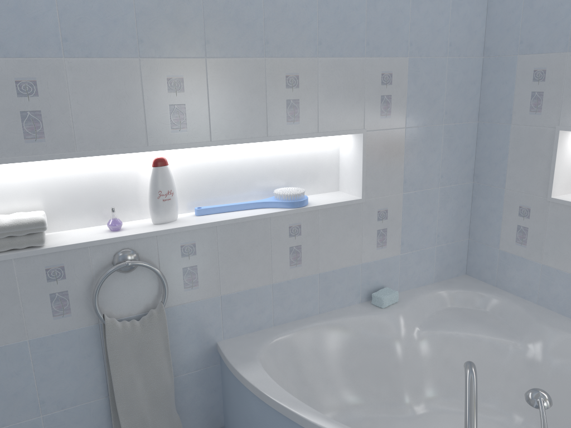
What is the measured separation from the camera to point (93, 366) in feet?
6.49

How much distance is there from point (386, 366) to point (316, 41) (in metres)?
1.54

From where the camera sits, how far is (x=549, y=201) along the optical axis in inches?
93.3

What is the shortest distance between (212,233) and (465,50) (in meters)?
1.58

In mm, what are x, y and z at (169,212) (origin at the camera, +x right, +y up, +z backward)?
(-483, 8, -2065)

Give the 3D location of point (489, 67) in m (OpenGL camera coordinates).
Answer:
(1.06, 0.76, -2.56)

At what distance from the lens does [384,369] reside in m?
2.39

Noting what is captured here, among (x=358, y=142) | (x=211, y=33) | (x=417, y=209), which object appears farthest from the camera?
(x=417, y=209)

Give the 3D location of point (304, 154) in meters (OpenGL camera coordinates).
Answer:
(0.09, 0.29, -2.43)

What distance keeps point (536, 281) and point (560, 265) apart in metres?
0.17

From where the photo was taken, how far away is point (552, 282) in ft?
7.93

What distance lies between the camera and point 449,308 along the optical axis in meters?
2.68

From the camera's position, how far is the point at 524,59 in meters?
2.38

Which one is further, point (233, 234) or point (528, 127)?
point (528, 127)

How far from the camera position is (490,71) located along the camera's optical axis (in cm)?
256

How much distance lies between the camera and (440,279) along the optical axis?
2.81 m

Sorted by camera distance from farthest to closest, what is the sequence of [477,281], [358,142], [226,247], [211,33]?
1. [477,281]
2. [358,142]
3. [226,247]
4. [211,33]

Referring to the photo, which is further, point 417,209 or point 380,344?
point 417,209

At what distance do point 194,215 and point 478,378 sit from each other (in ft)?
5.11

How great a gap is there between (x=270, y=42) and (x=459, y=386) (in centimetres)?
183

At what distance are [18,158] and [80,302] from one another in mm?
584

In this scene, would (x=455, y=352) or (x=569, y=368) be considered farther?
(x=455, y=352)

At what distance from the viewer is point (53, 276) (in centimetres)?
183
